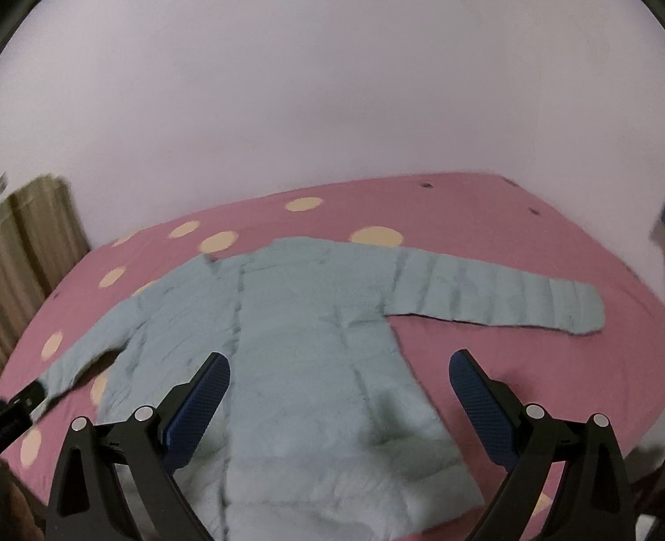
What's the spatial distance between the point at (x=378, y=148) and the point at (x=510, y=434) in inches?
Around 38.0 inches.
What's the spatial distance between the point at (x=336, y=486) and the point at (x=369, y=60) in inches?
Around 41.0 inches.
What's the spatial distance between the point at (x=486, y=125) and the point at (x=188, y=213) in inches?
Around 47.8 inches.
